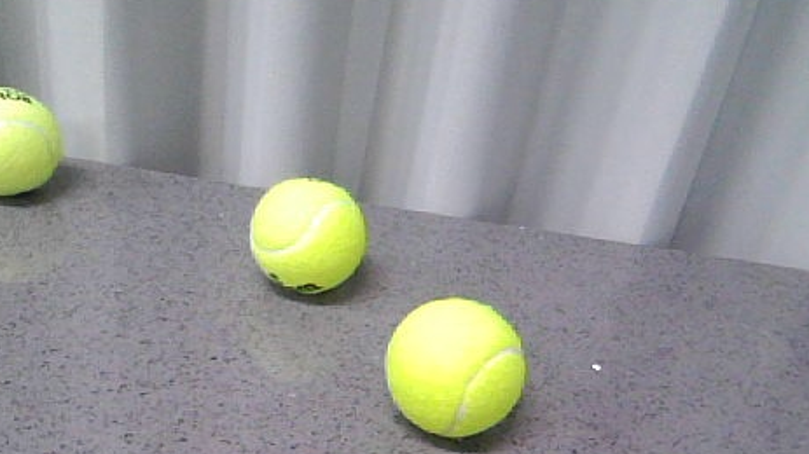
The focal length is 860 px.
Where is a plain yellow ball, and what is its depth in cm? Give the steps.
Position in the image: (455, 353)
Endpoints: (387, 368), (525, 368)
Apparent size = 525 - 387 = 138 px
Physical size ~ 6.5 cm
Depth = focal length * physical size / apparent size = 860 * 6.5 / 138 = 40.5 cm
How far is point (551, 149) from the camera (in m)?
0.631
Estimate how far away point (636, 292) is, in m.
0.576
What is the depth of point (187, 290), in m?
0.498
